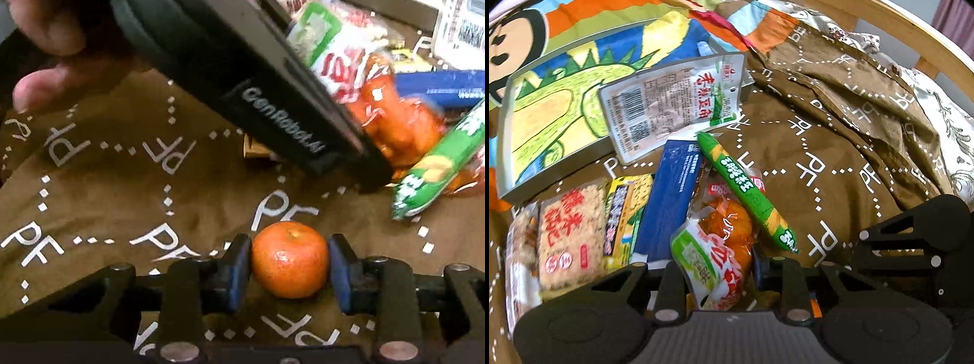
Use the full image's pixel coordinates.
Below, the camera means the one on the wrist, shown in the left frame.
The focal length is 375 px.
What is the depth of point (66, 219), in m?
0.179
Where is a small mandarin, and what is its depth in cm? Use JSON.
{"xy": [289, 259], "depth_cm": 12.5}
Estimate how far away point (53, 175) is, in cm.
18.4
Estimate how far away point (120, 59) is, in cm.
12.6
